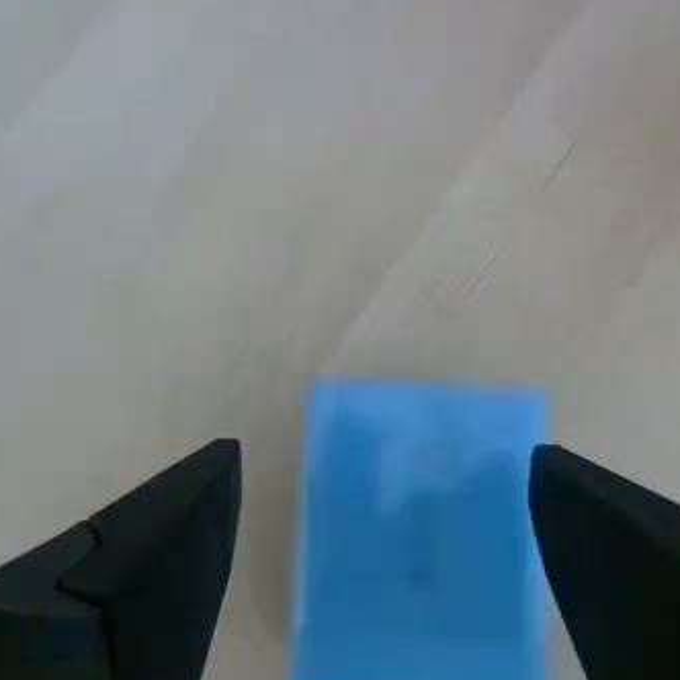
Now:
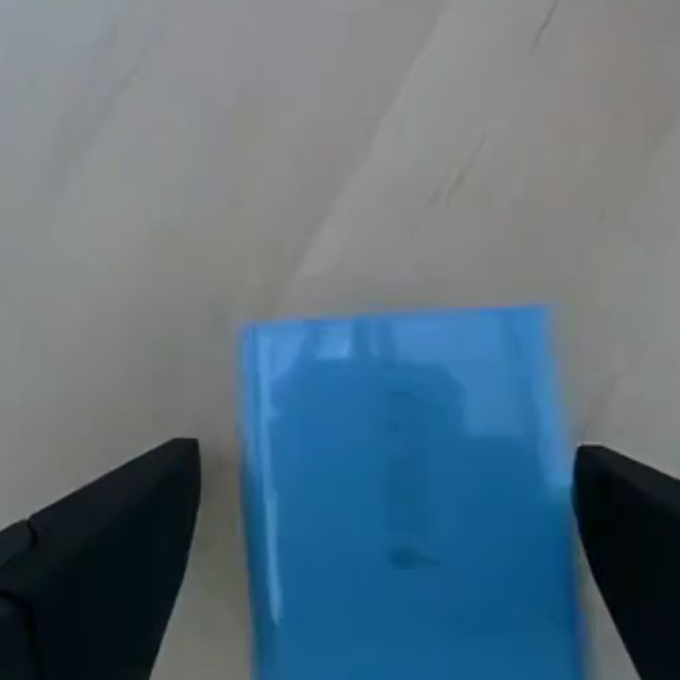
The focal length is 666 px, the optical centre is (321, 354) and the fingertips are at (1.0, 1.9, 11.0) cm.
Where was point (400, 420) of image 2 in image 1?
[417, 469]
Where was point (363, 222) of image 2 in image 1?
[396, 305]
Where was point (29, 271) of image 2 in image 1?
[122, 307]
